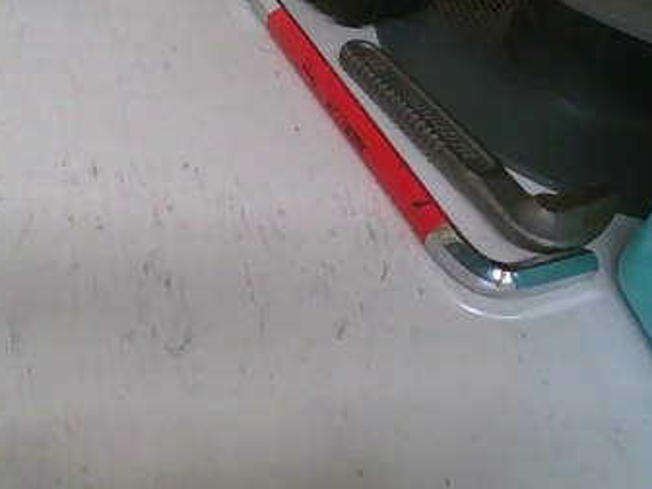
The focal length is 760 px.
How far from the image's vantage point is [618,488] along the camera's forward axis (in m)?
0.21

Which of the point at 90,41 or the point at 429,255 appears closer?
the point at 429,255

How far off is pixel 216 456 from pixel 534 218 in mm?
133

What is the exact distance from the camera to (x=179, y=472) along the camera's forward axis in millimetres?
177

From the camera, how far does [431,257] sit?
251 millimetres

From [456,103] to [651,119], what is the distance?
8.3 cm

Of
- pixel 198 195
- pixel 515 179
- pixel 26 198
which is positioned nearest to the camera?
pixel 26 198

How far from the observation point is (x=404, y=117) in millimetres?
286

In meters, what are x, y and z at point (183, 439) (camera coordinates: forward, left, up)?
(0.183, 0.035, -0.048)

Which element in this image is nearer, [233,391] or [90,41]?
[233,391]

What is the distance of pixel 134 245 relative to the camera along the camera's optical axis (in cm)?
22.3

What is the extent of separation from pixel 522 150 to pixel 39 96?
0.18 m

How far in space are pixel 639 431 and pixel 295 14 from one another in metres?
0.21

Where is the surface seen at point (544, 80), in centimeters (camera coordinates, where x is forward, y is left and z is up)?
(31.9, -8.9, 6.7)

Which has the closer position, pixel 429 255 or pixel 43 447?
pixel 43 447

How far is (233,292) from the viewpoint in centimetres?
22.1

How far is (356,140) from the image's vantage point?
27.4 centimetres

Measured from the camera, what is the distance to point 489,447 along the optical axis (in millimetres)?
207

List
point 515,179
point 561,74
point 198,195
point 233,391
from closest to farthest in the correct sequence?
point 233,391 < point 198,195 < point 515,179 < point 561,74

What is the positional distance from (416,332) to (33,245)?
11.6cm

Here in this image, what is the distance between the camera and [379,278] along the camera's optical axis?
0.24 m

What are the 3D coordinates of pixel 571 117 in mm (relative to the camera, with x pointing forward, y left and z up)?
(309, -97, 50)

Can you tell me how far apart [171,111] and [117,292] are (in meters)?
0.09
